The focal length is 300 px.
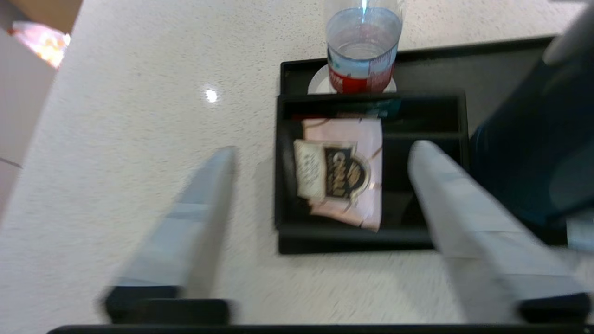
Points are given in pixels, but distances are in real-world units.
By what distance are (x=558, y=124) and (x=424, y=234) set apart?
125 millimetres

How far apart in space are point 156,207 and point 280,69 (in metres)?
0.238

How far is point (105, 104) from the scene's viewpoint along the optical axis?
44.5 centimetres

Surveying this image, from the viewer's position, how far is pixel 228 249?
334 millimetres

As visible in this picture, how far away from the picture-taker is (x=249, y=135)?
38.8 centimetres

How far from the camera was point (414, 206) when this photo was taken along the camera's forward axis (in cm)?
31.4

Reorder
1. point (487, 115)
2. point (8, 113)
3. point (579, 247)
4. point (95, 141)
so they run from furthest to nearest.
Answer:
point (8, 113), point (95, 141), point (487, 115), point (579, 247)

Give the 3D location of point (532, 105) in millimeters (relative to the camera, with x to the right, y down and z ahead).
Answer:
(175, -47, 221)

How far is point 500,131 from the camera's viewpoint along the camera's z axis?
266mm

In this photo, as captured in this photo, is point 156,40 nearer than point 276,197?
No

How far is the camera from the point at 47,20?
148.6 centimetres

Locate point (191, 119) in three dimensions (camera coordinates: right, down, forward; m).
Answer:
(-0.145, -0.067, 0.412)

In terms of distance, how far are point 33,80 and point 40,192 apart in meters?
1.266

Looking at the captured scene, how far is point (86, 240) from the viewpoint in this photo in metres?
0.363

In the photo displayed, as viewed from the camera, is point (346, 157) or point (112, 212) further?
point (112, 212)

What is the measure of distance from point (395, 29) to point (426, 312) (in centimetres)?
25.9

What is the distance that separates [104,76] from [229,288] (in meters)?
0.388

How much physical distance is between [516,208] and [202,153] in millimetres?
353

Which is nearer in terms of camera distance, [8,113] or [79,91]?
[79,91]

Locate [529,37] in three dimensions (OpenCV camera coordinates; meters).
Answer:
(0.287, -0.162, 0.366)

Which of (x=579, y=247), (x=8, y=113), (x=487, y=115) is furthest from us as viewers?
(x=8, y=113)

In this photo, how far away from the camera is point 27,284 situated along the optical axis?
35.2 centimetres

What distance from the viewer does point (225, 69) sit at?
1.439 ft
